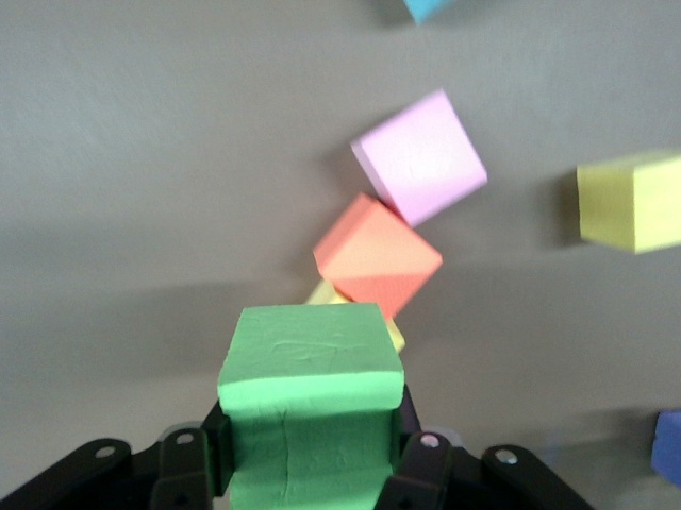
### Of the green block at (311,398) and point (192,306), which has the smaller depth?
the green block at (311,398)

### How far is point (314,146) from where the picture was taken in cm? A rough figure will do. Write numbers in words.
thirty-one centimetres

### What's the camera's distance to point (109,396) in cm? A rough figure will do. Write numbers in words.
thirty-four centimetres

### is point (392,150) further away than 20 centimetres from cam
yes

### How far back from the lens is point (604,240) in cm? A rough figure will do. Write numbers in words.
thirty-two centimetres

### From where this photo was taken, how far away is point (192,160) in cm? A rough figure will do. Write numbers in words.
thirty centimetres

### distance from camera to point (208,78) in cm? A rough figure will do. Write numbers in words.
twenty-nine centimetres

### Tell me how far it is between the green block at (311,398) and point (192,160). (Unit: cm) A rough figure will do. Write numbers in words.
twenty-three centimetres

